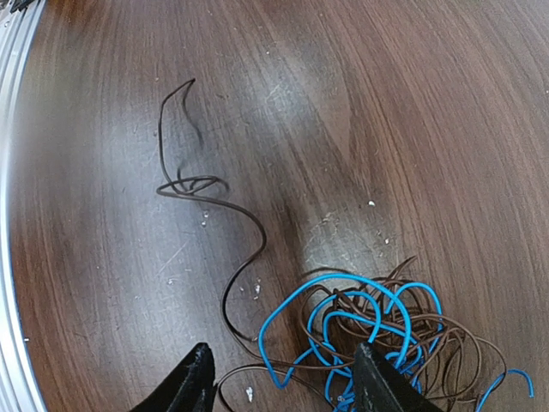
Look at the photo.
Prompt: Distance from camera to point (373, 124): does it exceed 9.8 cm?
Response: yes

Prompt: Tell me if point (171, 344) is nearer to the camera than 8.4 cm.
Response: no

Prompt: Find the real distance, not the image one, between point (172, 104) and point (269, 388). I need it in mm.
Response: My estimate is 181 mm.

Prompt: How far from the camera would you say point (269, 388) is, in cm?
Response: Depth: 13.7 cm.

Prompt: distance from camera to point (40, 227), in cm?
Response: Depth: 16.7 cm.

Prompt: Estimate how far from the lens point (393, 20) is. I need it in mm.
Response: I'd say 173 mm.

